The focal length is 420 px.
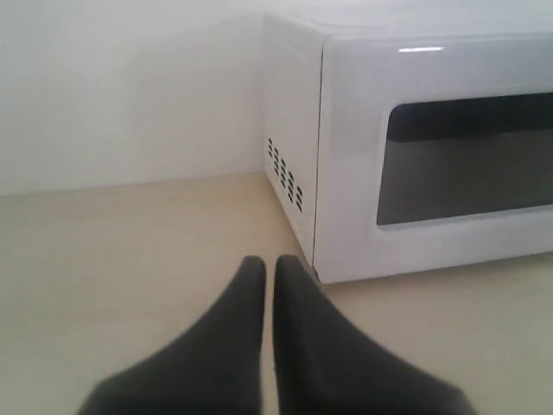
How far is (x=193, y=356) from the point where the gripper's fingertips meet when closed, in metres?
0.055

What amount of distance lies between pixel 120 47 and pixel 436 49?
406mm

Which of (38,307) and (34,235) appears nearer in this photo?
(38,307)

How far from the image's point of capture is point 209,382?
57 mm

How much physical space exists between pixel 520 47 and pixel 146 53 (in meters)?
0.433

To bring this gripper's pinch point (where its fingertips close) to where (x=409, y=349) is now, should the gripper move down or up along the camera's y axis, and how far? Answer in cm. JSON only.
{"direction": "down", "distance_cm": 10.0}

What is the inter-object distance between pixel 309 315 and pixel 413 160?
318 millimetres

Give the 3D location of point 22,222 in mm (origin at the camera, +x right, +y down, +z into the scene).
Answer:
(-339, 46, 576)

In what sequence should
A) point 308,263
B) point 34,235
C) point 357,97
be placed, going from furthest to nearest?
point 34,235 → point 308,263 → point 357,97

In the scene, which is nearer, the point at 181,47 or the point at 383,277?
the point at 383,277

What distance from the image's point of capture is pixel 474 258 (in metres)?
0.428

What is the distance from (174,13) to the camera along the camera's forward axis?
55.2cm

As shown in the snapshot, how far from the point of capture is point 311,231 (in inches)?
15.84

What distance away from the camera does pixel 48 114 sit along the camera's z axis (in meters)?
0.572

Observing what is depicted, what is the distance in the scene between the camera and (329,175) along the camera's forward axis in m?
0.343

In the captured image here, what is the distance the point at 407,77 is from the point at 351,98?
4.7 cm

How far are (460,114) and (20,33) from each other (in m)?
0.512

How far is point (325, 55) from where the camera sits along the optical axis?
32.1 centimetres

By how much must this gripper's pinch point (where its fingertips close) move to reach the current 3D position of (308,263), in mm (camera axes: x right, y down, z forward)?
(32, 43, 305)

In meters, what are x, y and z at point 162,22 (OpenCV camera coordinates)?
(-0.144, -0.213, 0.553)

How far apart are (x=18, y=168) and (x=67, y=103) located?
120mm

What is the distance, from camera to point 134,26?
1.798ft

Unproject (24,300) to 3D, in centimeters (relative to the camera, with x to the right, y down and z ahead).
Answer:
(-25.6, 11.5, 44.0)

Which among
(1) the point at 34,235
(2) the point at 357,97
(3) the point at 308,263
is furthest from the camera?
(1) the point at 34,235

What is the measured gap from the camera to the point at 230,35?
0.577 m

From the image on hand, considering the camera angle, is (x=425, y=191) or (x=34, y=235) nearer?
(x=425, y=191)

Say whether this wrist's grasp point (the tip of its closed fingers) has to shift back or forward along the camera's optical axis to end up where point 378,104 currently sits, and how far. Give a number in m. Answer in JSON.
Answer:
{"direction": "forward", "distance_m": 0.206}
